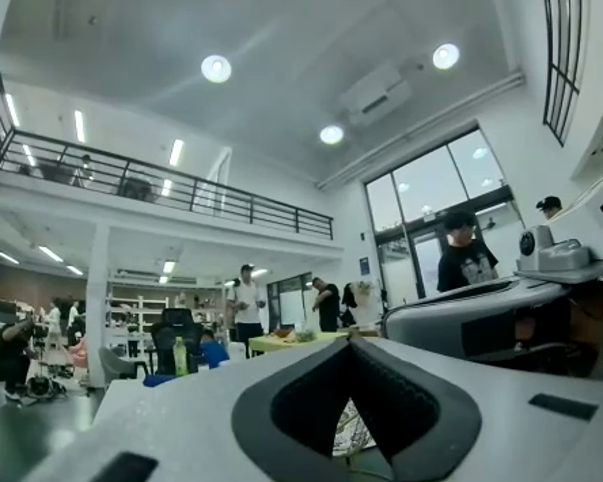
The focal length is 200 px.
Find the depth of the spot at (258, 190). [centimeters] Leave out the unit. 501.0
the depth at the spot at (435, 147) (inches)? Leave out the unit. 163.3
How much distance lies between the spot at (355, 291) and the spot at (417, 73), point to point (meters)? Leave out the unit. 5.415
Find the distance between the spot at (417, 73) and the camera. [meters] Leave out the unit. 3.268
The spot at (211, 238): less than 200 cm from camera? No.
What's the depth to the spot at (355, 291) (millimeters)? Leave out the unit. 5023
